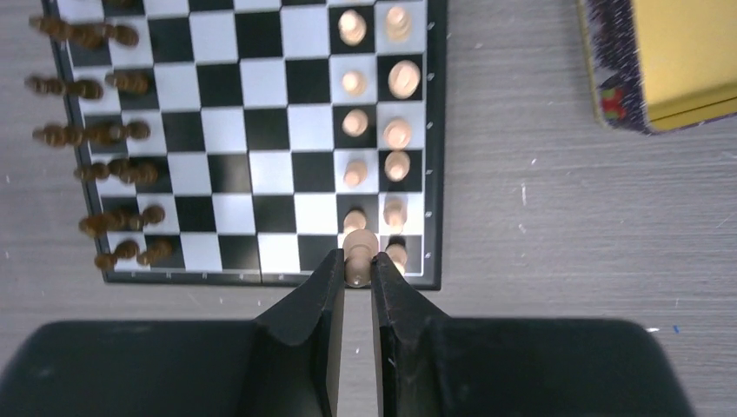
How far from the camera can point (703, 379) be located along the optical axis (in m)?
0.30

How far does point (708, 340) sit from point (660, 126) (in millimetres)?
192

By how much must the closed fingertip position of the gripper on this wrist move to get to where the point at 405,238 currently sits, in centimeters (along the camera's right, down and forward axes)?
(3.4, 0.1, 13.1)

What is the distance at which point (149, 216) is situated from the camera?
282mm

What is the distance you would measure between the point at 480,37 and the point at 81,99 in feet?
0.96

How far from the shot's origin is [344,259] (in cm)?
13.7

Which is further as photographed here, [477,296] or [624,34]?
[477,296]

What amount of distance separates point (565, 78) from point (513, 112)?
0.131 ft

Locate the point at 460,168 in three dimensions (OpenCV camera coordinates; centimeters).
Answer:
(7.2, -3.3, 28.0)

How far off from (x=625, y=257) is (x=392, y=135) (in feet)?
0.69

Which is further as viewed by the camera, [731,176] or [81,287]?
[81,287]

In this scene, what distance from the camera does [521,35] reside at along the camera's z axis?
25.2 centimetres

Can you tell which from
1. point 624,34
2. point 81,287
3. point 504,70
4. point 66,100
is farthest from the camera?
point 81,287

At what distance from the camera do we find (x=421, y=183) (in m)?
0.27

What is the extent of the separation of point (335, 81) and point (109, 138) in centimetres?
17.4

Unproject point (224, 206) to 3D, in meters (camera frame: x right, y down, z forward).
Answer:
(-0.107, -0.005, 0.288)

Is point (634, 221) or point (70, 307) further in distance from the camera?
point (70, 307)

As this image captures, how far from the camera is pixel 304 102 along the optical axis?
26.2 centimetres

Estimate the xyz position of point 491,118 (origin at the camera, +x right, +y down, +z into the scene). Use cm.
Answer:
(9.1, -6.8, 26.8)

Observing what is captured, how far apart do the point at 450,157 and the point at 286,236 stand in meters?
0.14

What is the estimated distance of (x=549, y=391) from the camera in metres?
0.03

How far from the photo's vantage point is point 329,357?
0.268 ft

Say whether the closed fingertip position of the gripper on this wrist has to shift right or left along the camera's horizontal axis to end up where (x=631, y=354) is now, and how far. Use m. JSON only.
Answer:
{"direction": "right", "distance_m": 0.026}

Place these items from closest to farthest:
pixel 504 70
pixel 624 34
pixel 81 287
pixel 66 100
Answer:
pixel 624 34 < pixel 504 70 < pixel 66 100 < pixel 81 287

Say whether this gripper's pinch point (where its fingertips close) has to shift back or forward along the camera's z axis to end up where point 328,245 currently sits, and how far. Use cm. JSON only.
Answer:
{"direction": "forward", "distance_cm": 13.9}

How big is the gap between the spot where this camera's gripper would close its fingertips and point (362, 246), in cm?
0.6

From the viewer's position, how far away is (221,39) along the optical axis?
0.843 feet
